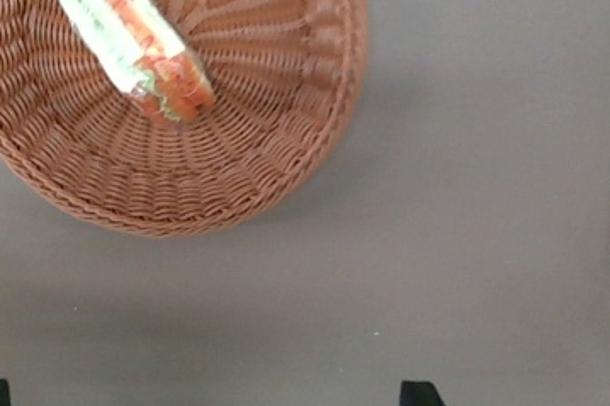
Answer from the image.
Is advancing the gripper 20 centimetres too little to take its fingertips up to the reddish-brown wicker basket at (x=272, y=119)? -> Yep.
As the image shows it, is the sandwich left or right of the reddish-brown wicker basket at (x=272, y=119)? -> Left.
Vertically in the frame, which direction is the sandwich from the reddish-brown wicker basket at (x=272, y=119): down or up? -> Up.
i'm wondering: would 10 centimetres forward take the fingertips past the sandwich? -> Nope.
